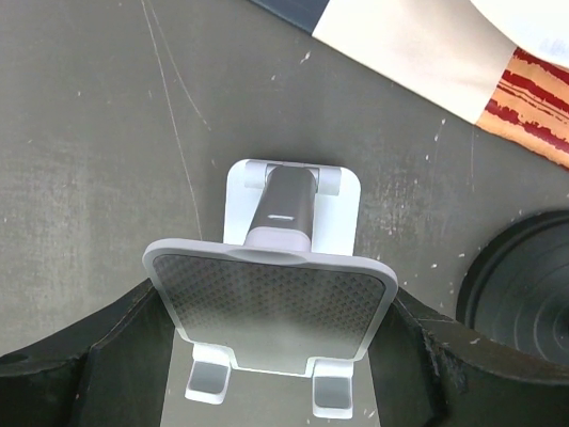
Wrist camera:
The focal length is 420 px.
Q: How far does the surface at (x=362, y=195) lie from the point of view of this shot?
A: 22.3 cm
Q: The surface at (x=470, y=281) from the surface at (x=136, y=382), distance?
A: 18.6 cm
Q: Please report how much more distance separates the camera from the surface at (x=130, y=230) than from the surface at (x=136, y=382).
A: 12.6 cm
Q: How far are the surface at (x=362, y=195) and the surface at (x=130, y=230) from each other?
A: 12.6 cm
